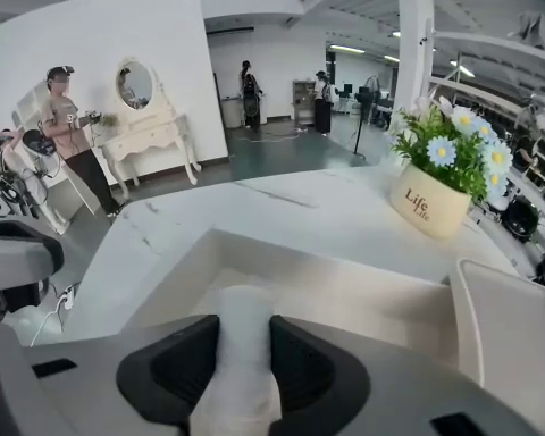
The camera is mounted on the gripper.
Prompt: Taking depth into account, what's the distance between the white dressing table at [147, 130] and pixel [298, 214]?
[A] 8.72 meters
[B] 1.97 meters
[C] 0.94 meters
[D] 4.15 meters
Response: B

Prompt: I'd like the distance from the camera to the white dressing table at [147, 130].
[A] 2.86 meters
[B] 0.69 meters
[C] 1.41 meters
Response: C

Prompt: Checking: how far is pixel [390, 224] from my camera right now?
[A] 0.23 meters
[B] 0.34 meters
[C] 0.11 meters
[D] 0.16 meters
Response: A

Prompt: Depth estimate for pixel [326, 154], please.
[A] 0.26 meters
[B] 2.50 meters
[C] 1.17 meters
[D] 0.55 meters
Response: B

